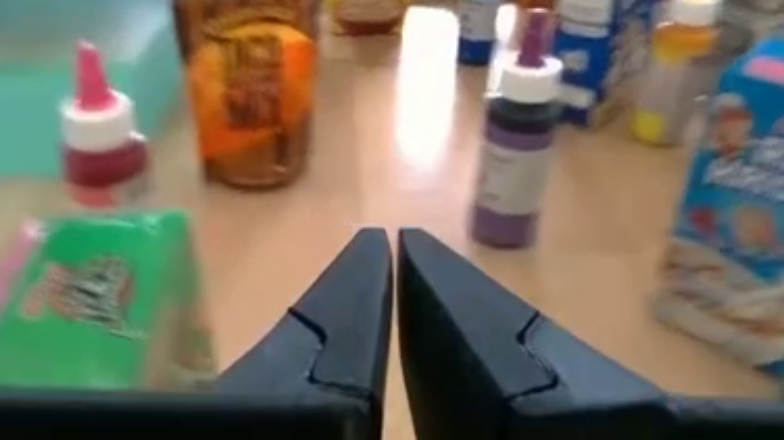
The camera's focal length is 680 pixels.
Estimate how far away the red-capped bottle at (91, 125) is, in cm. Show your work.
Physical size ≈ 2.7 cm
Opposite edges: (64, 127), (134, 123)
Size in the image = √((134 − 64)² + (127 − 123)²) = 70 px
Depth = focal length × physical size / size in the image = 680 × 2.7 / 70 = 26.2 cm
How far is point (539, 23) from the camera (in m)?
0.31
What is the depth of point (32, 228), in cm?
15.4
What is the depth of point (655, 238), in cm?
35.4
